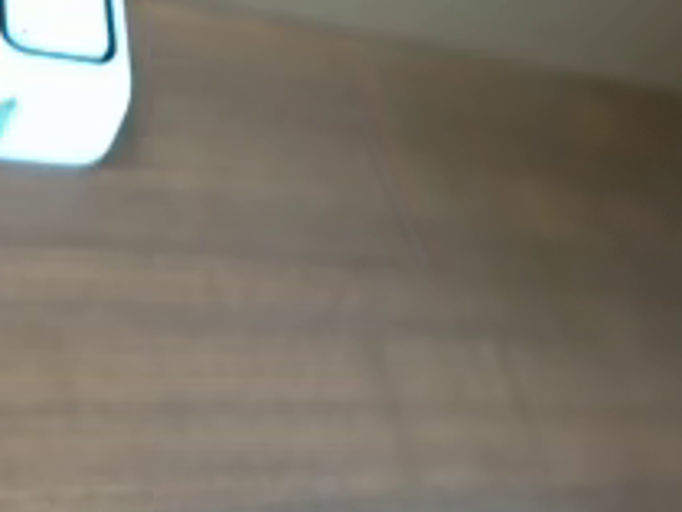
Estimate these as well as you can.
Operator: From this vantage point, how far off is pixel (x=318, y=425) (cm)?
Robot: 59.0
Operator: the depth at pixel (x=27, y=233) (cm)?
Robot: 55.7
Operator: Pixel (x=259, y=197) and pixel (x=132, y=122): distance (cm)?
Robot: 9.4
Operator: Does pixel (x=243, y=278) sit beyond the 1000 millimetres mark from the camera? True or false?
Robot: false
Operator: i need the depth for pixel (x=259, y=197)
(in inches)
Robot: 26.6
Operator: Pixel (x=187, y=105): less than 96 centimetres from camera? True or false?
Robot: true
